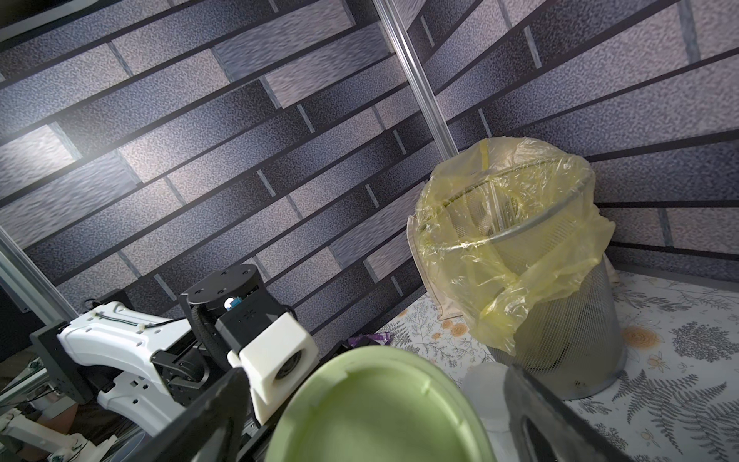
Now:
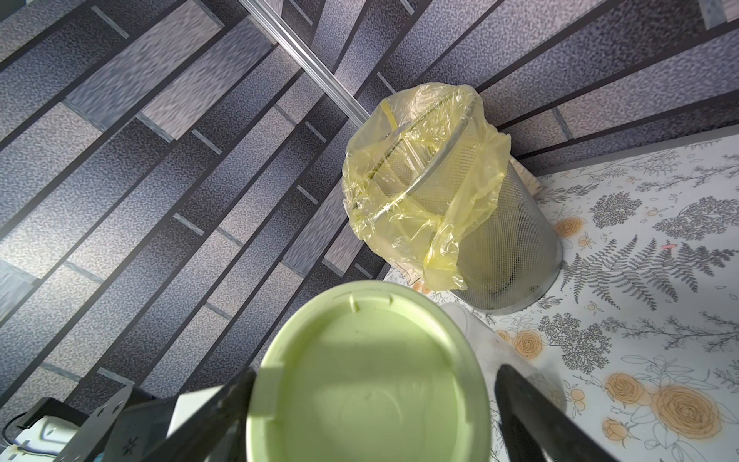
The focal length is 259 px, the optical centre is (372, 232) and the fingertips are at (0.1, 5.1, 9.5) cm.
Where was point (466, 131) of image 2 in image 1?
[572, 204]
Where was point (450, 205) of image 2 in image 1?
[529, 269]
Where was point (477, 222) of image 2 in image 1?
[552, 296]
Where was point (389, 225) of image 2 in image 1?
[457, 262]
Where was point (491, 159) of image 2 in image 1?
[588, 241]
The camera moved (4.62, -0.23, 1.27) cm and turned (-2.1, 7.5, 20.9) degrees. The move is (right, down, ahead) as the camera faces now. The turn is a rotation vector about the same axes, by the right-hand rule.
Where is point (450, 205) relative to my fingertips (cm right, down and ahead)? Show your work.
Match in image 1: (529, 269)
Lens distortion: small
Without the rotation = (529, 269) rotated by (2.1, -7.5, -20.9) degrees = (487, 209)
Parallax in x = 487 - 450 = 37 px
Pixels from centre = 487 - 372 = 115 px
Depth = (focal length * move right - pixels from centre * move ahead) / parallax = (259 * 4.62 - 115 * 1.27) / 37 = (1196.58 - 146.05) / 37 = 1050.53 / 37 = 28.4 cm
Right of the camera: about 8.5 cm
Down from the camera: about -2.8 cm
From the fingertips = (right, down, depth) - fingertips = (8.5, -2.8, 28.4) - (0.1, 5.1, 9.5) = (8.4, -7.9, 18.9) cm
Would closing now pinch that exact spot? no
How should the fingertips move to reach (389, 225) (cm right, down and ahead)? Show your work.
Match in image 1: (457, 262)
Lens distortion: small
Without the rotation = (457, 262) rotated by (2.1, -7.5, -20.9) degrees = (425, 227)
Parallax in x = 425 - 389 = 36 px
Pixels from centre = 425 - 372 = 53 px
Depth = (focal length * move right - pixels from centre * move ahead) / parallax = (259 * 4.62 - 53 * 1.27) / 36 = (1196.58 - 67.31) / 36 = 1129.27 / 36 = 31.4 cm
Right of the camera = (x - centre x) * depth / focal length = (389 - 372) * 31.4 / 259 = 2.1 cm
Down from the camera = (y - centre y) * depth / focal length = (225 - 232) * 31.4 / 259 = -0.8 cm
From the fingertips = (right, down, depth) - fingertips = (2.1, -0.8, 31.4) - (0.1, 5.1, 9.5) = (2.0, -5.9, 21.9) cm
Would closing now pinch that exact spot? no
